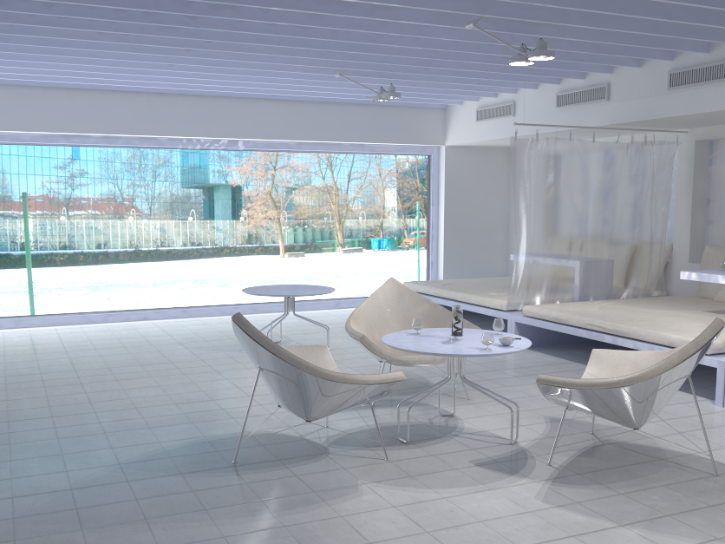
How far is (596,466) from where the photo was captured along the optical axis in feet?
12.6

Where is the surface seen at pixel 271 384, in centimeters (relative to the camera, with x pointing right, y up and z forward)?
(-46, -57, 386)

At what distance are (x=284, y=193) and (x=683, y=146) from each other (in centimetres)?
521

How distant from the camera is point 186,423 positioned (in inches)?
176

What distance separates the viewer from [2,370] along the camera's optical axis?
587 cm

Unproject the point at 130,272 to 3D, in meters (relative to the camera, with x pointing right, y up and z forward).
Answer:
(-3.02, -0.01, 9.89)

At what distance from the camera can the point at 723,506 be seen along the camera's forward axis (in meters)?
3.34

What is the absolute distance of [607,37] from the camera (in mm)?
5744

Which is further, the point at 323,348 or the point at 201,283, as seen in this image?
the point at 201,283

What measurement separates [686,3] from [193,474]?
12.6 feet

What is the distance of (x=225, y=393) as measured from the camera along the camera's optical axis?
205 inches

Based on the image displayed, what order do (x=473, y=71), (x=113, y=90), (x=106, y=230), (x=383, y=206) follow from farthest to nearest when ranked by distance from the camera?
(x=383, y=206) > (x=106, y=230) > (x=113, y=90) > (x=473, y=71)

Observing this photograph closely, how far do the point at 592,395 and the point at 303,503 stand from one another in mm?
1424

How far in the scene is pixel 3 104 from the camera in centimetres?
750

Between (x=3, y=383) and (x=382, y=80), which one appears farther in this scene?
(x=382, y=80)

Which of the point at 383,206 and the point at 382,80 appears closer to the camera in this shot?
the point at 382,80

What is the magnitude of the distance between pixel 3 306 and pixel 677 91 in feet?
25.4

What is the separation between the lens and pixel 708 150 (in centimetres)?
766

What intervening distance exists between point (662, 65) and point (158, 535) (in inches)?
223

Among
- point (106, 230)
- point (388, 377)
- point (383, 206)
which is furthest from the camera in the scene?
point (383, 206)

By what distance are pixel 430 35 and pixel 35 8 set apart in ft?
8.60

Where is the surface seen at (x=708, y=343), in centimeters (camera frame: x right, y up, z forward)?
(159, -33, 360)

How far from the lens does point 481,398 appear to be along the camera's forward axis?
513cm
